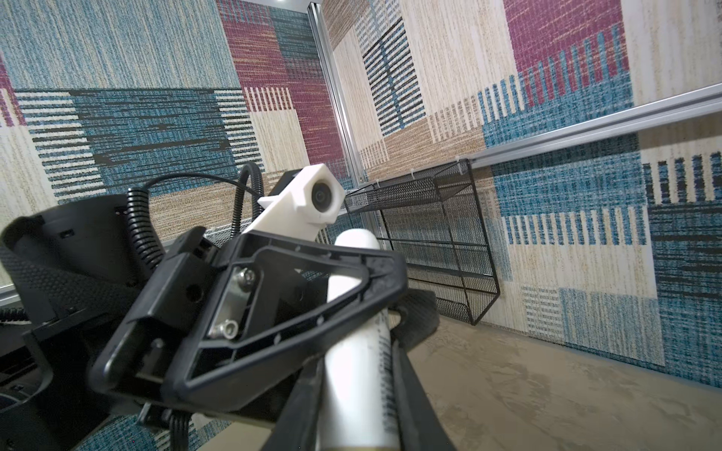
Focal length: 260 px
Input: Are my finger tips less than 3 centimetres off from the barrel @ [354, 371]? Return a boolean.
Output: True
